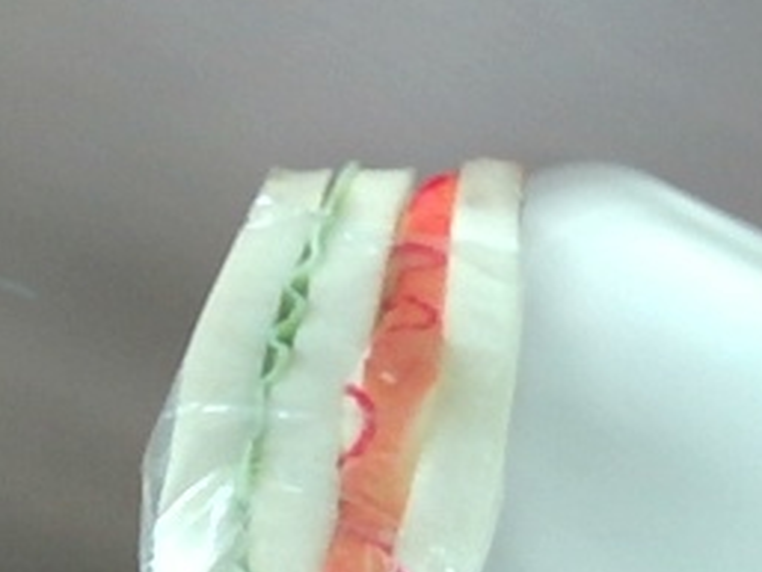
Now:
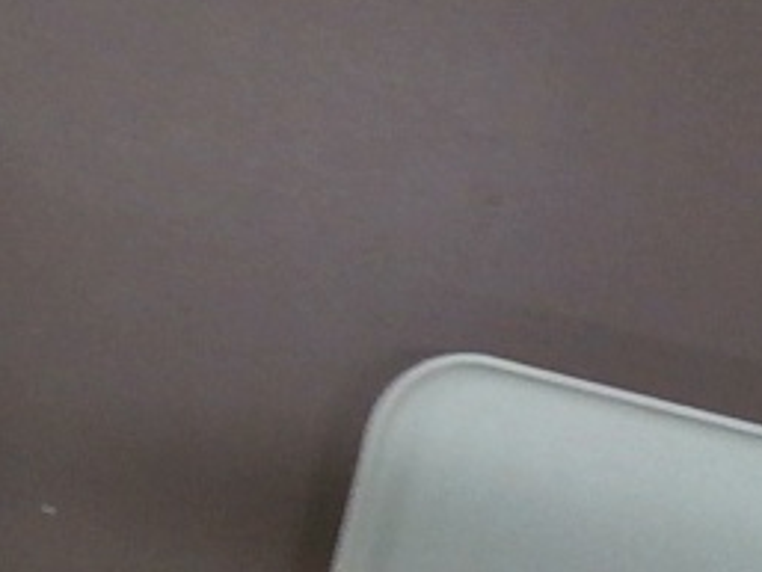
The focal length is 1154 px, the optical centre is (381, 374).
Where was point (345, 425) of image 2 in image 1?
hidden
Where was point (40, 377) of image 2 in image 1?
[41, 109]
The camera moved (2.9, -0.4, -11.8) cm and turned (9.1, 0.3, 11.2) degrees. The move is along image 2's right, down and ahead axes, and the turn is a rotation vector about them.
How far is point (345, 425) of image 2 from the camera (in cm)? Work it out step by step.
Match in image 1: hidden, so can't triangulate
Depth by eye ~ 40.5 cm
